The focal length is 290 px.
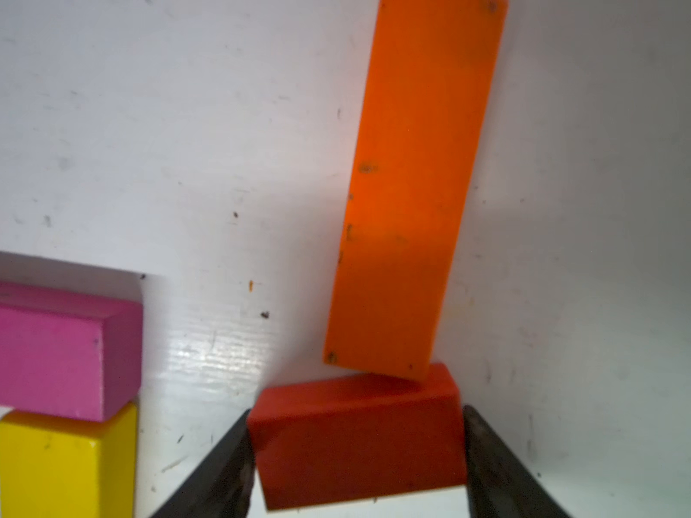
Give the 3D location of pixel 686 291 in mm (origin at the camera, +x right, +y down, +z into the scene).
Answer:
(107, 10, 88)

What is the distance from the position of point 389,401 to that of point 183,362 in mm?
65

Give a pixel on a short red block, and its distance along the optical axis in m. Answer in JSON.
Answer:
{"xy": [356, 439], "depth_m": 0.077}

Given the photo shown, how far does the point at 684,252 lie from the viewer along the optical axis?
8.6cm

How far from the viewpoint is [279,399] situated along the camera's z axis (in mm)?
86

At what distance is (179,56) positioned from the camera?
0.078 m

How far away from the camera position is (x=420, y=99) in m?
0.068

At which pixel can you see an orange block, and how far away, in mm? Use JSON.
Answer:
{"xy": [415, 192], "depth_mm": 71}

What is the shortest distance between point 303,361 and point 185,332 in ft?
0.123

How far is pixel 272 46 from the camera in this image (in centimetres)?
7.7

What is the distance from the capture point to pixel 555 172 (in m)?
0.082

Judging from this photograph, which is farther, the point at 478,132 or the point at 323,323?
the point at 323,323

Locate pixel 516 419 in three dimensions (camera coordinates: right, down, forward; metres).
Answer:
(0.058, 0.050, 0.097)

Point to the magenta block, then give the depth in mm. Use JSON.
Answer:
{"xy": [29, 350], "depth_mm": 78}

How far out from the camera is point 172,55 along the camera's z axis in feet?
0.254

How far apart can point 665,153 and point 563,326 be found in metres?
0.054

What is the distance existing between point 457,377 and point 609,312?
0.051 m

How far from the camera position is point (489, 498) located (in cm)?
7.3

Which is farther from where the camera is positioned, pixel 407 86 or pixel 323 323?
pixel 323 323

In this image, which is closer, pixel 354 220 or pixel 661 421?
pixel 354 220
